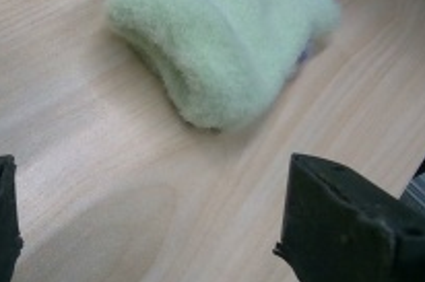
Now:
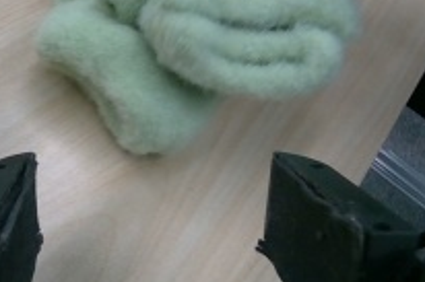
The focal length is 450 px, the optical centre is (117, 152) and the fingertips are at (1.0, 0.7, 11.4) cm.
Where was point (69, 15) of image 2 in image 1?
out of view
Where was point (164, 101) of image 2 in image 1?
[236, 75]
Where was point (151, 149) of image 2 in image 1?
[216, 123]
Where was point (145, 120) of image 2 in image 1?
[216, 92]
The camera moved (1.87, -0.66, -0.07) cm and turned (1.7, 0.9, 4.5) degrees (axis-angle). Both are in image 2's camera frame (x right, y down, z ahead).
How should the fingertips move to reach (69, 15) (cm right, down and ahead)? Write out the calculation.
Match in image 1: out of view, so can't triangulate
Estimated depth ≈ 15.5 cm
Right of the camera = (x − centre x) × depth / focal length = (69 − 117) × 15.5 / 450 = -1.7 cm
Down from the camera = (y − centre y) × depth / focal length = (15 − 152) × 15.5 / 450 = -4.7 cm
From the fingertips = (right, down, depth) − fingertips = (-1.7, -4.7, 15.5) − (1.0, 0.7, 11.4) = (-2.7, -5.4, 4.1) cm
Between the fingers? no
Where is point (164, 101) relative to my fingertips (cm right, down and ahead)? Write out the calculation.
Match in image 1: (236, 75)
Lens distortion: small
With the camera's turn undone = (236, 75) rotated by (-1.7, -0.9, -4.5) degrees = (222, 80)
Shift in x = 222 − 164 = 58 px
Pixels from centre = 222 − 117 = 105 px
Depth = (focal length × move right − pixels from centre × move ahead) / shift = (450 × 1.87 − 105 × (-0.07)) / 58 = (841.5 − (-7.35)) / 58 = 848.85 / 58 = 14.6 cm
Right of the camera = (x − centre x) × depth / focal length = (164 − 117) × 14.6 / 450 = 1.5 cm
Down from the camera = (y − centre y) × depth / focal length = (101 − 152) × 14.6 / 450 = -1.7 cm
From the fingertips = (right, down, depth) − fingertips = (1.5, -1.7, 14.6) − (1.0, 0.7, 11.4) = (0.5, -2.4, 3.2) cm
Between the fingers? no
